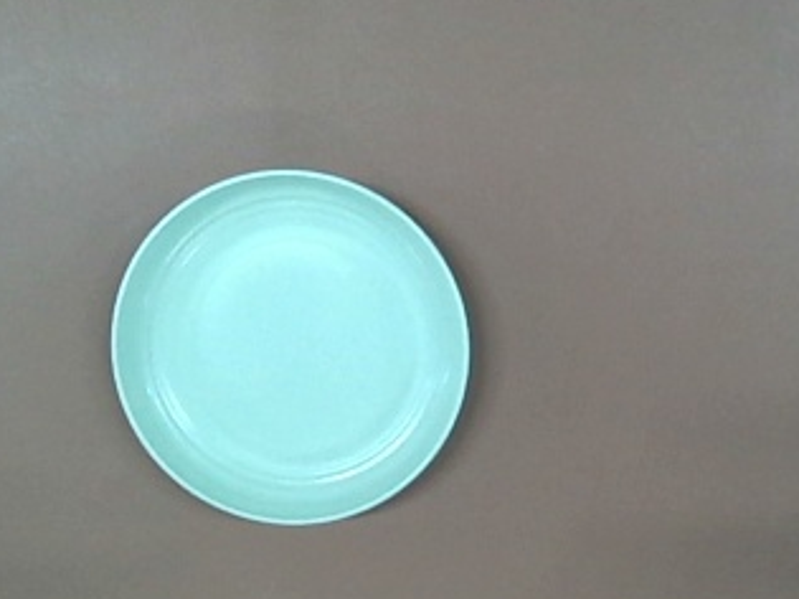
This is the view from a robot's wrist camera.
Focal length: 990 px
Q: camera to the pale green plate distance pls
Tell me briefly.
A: The pale green plate is at a depth of 563 millimeters.
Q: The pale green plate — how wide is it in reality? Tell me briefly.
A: From the image, the width of the pale green plate is estimated at 199 millimeters.
